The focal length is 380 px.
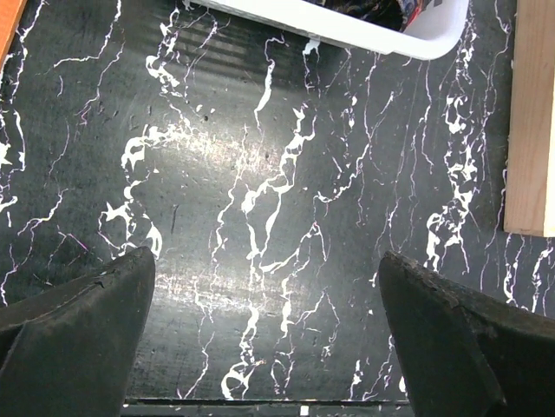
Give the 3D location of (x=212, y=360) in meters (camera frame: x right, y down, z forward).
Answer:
(-0.059, 0.138, 0.338)

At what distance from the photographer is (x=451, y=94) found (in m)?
0.419

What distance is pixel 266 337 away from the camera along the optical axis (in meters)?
0.356

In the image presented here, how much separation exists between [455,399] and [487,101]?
0.441 m

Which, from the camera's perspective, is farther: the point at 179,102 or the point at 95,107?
the point at 179,102

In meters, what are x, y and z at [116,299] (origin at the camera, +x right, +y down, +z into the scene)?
(-0.048, 0.027, 0.111)

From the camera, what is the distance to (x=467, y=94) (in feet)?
1.404

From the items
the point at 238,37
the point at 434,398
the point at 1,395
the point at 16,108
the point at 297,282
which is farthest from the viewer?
the point at 297,282

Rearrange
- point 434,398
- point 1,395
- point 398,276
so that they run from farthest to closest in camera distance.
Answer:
1. point 398,276
2. point 434,398
3. point 1,395

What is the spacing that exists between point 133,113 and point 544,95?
431 mm

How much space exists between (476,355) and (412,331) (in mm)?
36

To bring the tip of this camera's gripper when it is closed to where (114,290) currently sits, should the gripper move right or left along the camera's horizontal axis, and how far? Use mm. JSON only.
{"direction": "left", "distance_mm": 43}

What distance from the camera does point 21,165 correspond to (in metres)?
0.274

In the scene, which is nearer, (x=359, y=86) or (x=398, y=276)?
(x=398, y=276)

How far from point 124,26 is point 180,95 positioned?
0.219ft

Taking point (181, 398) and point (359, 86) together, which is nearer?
point (181, 398)

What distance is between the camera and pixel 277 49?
13.45 inches

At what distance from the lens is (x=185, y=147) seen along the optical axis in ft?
1.041

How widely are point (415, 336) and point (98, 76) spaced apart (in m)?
0.291

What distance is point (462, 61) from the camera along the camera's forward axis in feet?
1.385

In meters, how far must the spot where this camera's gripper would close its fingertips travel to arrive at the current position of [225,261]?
0.194

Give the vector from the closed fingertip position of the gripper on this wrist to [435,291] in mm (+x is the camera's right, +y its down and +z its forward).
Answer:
(47, 3, -50)

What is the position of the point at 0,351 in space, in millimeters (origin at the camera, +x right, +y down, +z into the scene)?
(-48, 25, 63)

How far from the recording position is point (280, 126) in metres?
0.347

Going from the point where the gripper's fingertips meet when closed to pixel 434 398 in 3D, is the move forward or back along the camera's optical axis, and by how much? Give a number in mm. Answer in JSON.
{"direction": "back", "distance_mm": 50}

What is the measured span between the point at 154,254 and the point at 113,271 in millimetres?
208

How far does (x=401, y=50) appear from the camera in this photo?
26.6 centimetres
